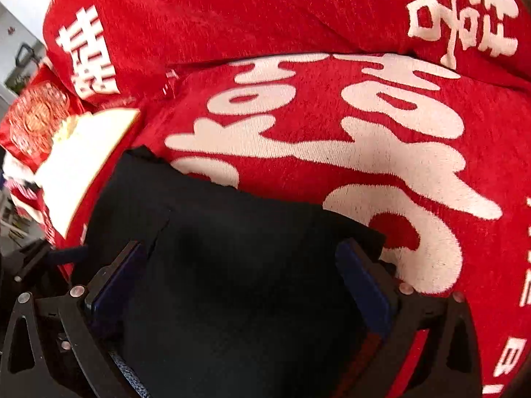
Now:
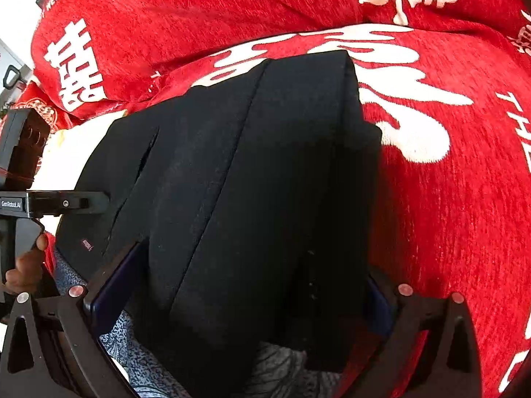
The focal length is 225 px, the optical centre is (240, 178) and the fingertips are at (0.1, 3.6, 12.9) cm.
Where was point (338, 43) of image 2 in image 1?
[377, 88]
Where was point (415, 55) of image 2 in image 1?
[460, 127]
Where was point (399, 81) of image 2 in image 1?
[437, 171]
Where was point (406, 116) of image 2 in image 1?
[430, 230]
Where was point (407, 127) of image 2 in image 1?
[427, 248]
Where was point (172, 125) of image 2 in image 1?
[184, 212]
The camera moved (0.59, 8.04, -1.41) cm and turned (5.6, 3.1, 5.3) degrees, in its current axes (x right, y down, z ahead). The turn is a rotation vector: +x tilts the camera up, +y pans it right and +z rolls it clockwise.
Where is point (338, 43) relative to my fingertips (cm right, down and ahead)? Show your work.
Same point in image 1: (377, 88)
Lens distortion: too large to triangulate
Estimated depth ~ 23.4 cm
Right of the camera ~ 12.8 cm
Down from the camera ~ -17.5 cm
From the fingertips = (right, down, depth) - fingertips = (12.8, -17.5, 23.4) - (0.1, 3.6, 12.9) = (12.7, -21.1, 10.5) cm
Between the fingers? no
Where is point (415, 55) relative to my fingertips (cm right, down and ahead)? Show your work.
Same point in image 1: (460, 127)
Lens distortion: too large to triangulate
Estimated depth ~ 16.3 cm
Right of the camera ~ 19.4 cm
Down from the camera ~ -13.6 cm
From the fingertips = (right, down, depth) - fingertips = (19.4, -13.6, 16.3) - (0.1, 3.6, 12.9) = (19.3, -17.2, 3.4) cm
Between the fingers? no
